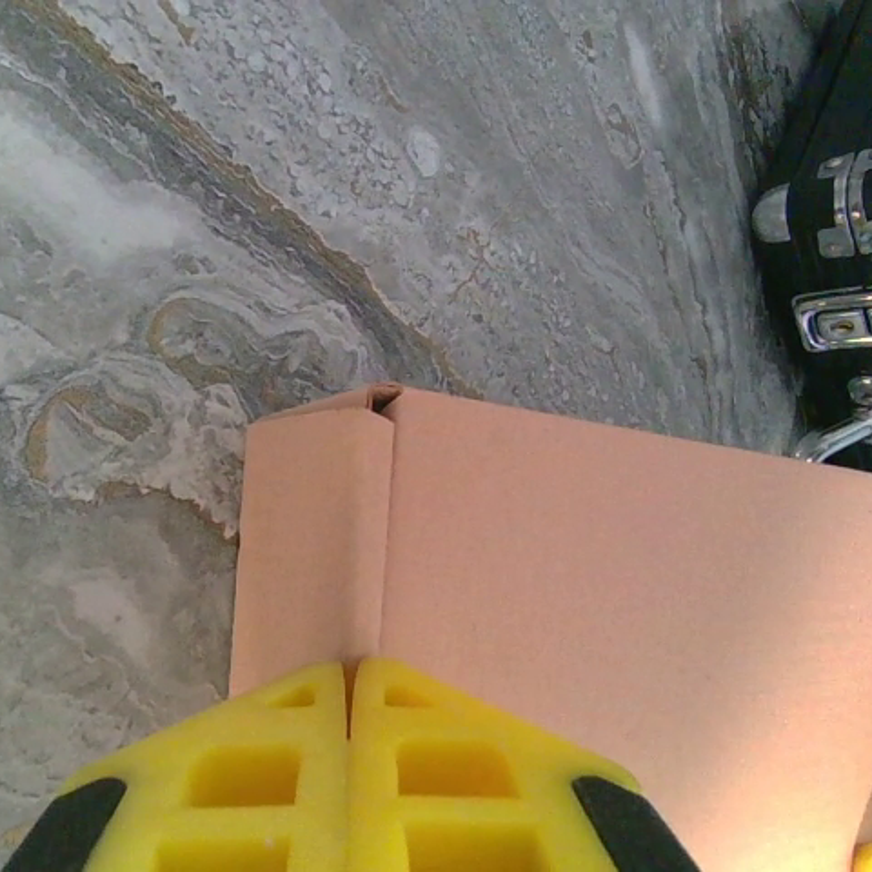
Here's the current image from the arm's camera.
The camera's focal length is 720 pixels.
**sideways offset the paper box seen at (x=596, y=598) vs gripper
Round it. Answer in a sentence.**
The left/right gap between the gripper fingers and the paper box seen at (x=596, y=598) measures 2 in to the right.

